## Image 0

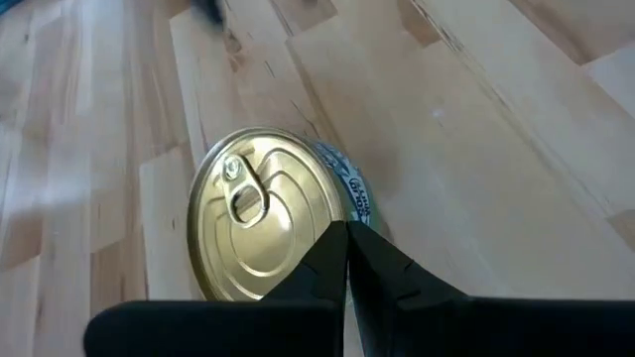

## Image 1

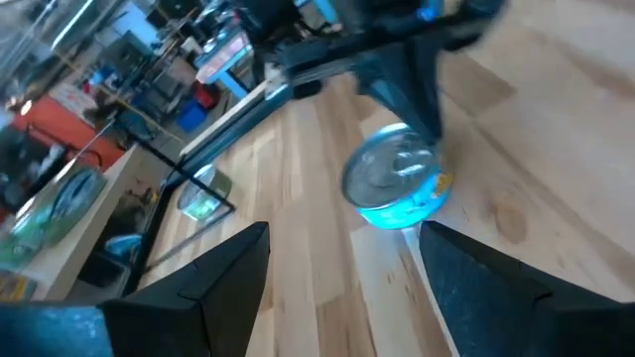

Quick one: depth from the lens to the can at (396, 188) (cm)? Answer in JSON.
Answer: {"value_cm": 22.5}
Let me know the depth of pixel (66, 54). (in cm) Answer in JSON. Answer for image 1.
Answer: {"value_cm": 377.2}
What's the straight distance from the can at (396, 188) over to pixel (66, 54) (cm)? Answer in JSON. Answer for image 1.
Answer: {"value_cm": 492.0}
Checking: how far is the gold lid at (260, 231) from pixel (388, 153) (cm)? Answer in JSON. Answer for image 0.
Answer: {"value_cm": 8.2}
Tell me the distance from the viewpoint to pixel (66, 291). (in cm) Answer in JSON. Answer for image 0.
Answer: {"value_cm": 20.7}
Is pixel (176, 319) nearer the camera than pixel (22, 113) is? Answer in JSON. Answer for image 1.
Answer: {"value": true}
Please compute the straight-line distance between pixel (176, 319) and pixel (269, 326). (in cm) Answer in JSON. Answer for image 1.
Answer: {"value_cm": 24.6}
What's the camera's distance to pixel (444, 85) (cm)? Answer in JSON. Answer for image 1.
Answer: {"value_cm": 32.2}
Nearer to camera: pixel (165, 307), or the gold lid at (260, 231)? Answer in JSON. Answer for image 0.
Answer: {"value": "pixel (165, 307)"}
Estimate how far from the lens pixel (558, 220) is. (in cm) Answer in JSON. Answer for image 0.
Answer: {"value_cm": 13.9}
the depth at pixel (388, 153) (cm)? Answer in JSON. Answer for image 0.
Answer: {"value_cm": 17.5}
